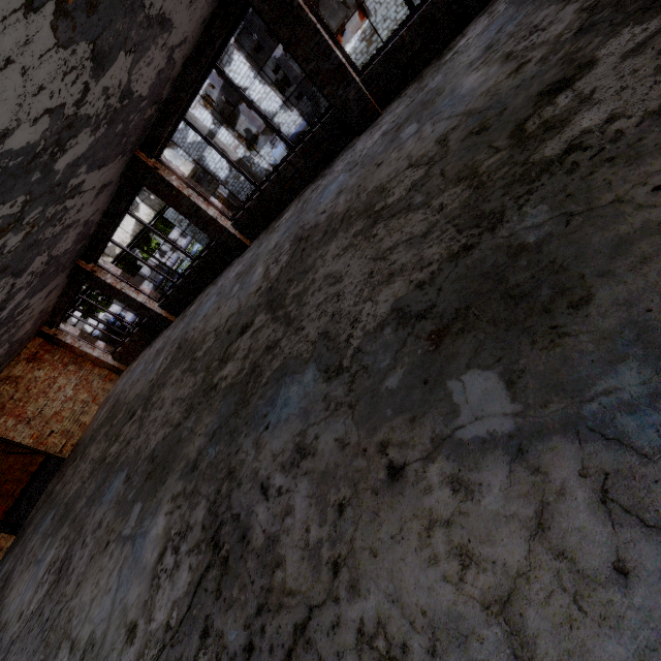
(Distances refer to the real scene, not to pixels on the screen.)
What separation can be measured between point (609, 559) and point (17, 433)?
15442mm

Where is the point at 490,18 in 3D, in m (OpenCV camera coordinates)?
(2.42, -4.74, 5.01)

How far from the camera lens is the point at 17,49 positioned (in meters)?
2.63

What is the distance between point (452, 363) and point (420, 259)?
1132mm

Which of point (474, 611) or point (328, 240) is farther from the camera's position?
point (328, 240)

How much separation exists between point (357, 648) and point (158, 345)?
1111 cm

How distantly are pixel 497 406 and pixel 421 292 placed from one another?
112 cm

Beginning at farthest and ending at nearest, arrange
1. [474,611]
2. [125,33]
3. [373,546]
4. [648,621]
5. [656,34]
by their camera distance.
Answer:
[125,33], [656,34], [373,546], [474,611], [648,621]

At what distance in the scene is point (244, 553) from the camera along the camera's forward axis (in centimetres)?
229

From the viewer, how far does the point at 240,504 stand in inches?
104

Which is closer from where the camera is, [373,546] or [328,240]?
[373,546]

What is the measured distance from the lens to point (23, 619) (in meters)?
5.02

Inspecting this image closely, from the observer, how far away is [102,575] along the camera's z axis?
3801 millimetres

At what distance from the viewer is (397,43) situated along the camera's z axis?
5.91m

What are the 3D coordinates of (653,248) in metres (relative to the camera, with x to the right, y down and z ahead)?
(1.45, -0.37, 1.48)

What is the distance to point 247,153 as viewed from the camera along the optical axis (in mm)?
25953

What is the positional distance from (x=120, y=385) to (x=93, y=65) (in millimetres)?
11050

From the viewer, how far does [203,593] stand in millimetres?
2363

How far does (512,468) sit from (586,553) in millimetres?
345

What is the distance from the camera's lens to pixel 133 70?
4680mm

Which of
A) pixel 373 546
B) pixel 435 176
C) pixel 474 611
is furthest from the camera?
pixel 435 176

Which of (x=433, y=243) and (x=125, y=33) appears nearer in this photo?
(x=433, y=243)

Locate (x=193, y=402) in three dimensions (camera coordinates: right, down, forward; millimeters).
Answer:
(-2048, 1074, 4945)
